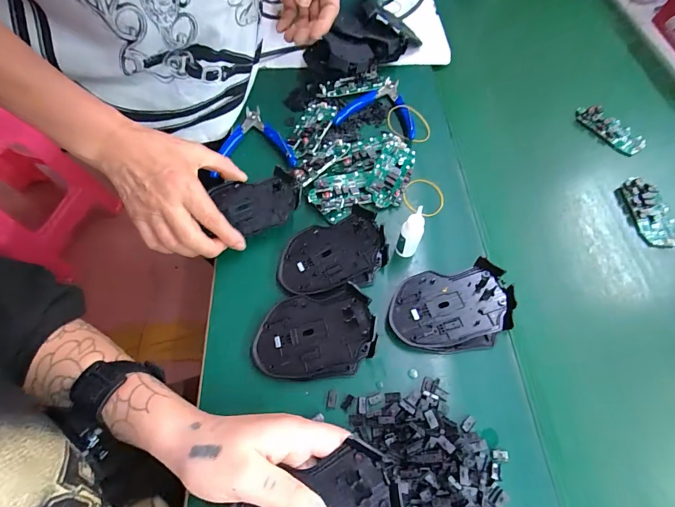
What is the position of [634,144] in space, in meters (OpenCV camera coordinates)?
(0.413, -0.151, 0.484)

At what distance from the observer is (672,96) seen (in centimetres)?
52.7

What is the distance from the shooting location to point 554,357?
1.148 feet

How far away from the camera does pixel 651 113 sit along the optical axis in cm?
51.5

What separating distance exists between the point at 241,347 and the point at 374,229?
177mm

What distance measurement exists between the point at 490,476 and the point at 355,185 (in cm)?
31.4

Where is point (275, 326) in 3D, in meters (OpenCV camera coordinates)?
(-0.060, 0.070, 0.337)

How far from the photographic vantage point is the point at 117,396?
264mm

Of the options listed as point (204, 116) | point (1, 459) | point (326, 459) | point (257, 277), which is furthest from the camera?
point (204, 116)

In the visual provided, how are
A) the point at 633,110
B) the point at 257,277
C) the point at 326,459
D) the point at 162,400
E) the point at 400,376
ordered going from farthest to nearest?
the point at 633,110 > the point at 257,277 > the point at 400,376 > the point at 162,400 > the point at 326,459

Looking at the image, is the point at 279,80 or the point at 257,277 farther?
the point at 279,80

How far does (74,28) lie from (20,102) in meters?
0.10

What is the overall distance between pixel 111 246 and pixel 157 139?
1156 mm

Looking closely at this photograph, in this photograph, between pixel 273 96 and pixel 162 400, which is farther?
pixel 273 96

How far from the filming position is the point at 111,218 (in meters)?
1.24

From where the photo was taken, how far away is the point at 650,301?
0.38 metres

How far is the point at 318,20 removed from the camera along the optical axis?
1.284 feet

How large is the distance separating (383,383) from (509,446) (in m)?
0.12

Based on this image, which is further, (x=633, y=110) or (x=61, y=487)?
(x=633, y=110)

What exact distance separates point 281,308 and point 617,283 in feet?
1.21

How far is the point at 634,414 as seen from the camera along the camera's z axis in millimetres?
326

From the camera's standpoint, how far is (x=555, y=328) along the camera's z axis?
14.24 inches

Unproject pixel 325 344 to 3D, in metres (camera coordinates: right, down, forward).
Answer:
(-0.011, 0.084, 0.319)
